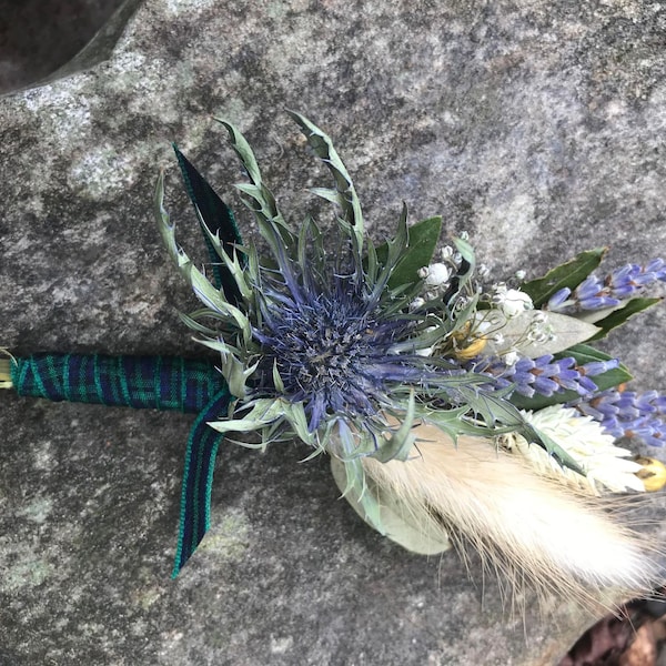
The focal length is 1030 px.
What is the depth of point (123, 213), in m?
0.19
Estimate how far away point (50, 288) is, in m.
0.19
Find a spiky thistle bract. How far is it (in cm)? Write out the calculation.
Pixel: (337, 330)
Edge pixels: (161, 180), (564, 460)
Size in the image = √((564 − 161)² + (460 − 180)²) = 491 px
Real size ≈ 8.3 cm
Distance = focal length × real size ÷ size in the image = 1030 × 8.3 ÷ 491 = 17.4 cm
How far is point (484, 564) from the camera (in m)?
0.21
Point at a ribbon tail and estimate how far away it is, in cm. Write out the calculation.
Pixel: (198, 481)
Edge pixels: (175, 576), (224, 387)
Size in the image = √((224 − 175)² + (576 − 387)²) = 195 px
Real size ≈ 3.6 cm
Distance = focal length × real size ÷ size in the image = 1030 × 3.6 ÷ 195 = 19.0 cm
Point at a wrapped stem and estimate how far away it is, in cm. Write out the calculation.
Pixel: (115, 381)
Edge pixels: (0, 372), (224, 385)
Size in the image = √((224 − 0)² + (385 − 372)²) = 224 px
Real size ≈ 4.1 cm
Distance = focal length × real size ÷ size in the image = 1030 × 4.1 ÷ 224 = 18.9 cm
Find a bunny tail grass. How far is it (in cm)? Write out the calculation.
Pixel: (514, 518)
Edge pixels: (363, 458), (656, 581)
Size in the image = √((656 − 363)² + (581 − 458)²) = 318 px
Real size ≈ 6.2 cm
Distance = focal length × real size ÷ size in the image = 1030 × 6.2 ÷ 318 = 20.1 cm
